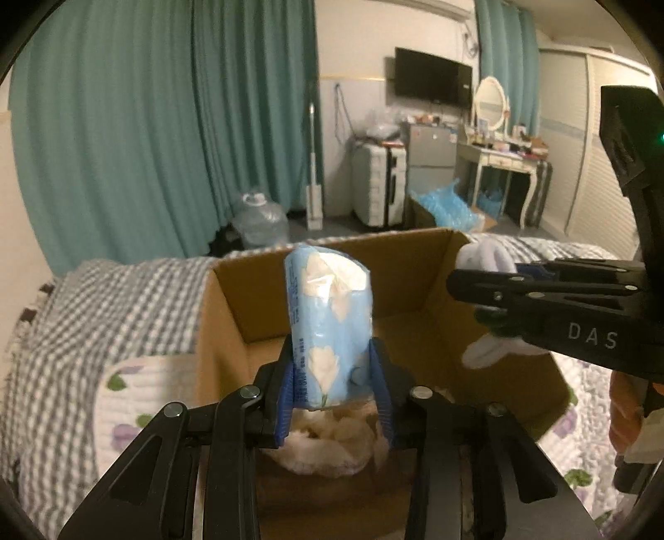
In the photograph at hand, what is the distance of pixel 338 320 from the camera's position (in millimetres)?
112

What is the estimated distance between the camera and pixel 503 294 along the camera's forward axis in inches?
3.82

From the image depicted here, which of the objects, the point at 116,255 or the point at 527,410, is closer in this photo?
the point at 527,410

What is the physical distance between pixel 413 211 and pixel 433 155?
43.7 cm

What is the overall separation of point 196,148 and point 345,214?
1308mm

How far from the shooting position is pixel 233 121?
5.067ft

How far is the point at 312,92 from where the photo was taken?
5.074 feet

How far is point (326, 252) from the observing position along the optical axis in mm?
121

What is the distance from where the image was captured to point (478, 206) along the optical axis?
1.762 metres

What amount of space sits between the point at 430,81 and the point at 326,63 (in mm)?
812

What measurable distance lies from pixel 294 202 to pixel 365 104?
1.002 m

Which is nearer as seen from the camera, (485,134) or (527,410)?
(527,410)

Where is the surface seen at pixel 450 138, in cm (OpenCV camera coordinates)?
(85.2, -99.0, 146.0)

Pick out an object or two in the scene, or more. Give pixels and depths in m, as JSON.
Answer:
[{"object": "tissue pack", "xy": [328, 316], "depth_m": 0.109}]

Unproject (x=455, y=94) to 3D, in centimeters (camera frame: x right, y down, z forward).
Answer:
(102.4, -150.3, 149.8)

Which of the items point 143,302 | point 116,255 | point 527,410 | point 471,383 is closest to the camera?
point 527,410

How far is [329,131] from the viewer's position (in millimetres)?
1703

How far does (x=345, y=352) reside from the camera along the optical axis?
0.356 ft
